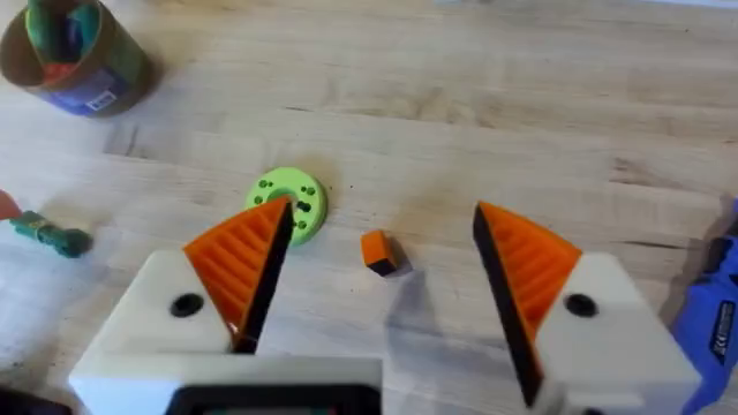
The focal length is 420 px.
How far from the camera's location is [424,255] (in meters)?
0.435

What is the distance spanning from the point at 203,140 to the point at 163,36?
18.7 cm

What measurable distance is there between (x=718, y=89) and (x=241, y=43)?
1.810ft

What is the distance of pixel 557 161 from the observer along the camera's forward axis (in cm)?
43.8

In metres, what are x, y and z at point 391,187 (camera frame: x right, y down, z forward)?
(0.019, -0.016, 0.463)

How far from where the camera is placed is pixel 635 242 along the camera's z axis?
403mm

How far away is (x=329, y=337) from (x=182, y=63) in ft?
1.350

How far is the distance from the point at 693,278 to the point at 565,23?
0.301m

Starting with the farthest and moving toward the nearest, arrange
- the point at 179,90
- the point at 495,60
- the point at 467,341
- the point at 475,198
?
the point at 179,90 > the point at 495,60 > the point at 475,198 > the point at 467,341

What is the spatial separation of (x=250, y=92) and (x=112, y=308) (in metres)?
0.301

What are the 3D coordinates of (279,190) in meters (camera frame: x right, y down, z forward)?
(-0.105, -0.012, 0.468)

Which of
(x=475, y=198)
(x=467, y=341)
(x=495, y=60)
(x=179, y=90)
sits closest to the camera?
(x=467, y=341)

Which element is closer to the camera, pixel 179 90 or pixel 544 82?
pixel 544 82

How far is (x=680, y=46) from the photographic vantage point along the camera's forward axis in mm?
451

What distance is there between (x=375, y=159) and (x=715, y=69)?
365mm

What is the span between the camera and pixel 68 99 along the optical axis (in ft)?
1.629

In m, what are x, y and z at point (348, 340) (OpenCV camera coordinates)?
(-0.025, 0.139, 0.423)

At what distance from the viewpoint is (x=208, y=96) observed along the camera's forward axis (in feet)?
1.787

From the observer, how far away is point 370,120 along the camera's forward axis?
1.613 feet

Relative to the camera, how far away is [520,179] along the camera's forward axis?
1.443ft

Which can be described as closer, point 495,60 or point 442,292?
point 442,292

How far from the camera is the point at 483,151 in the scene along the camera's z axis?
45.6 centimetres
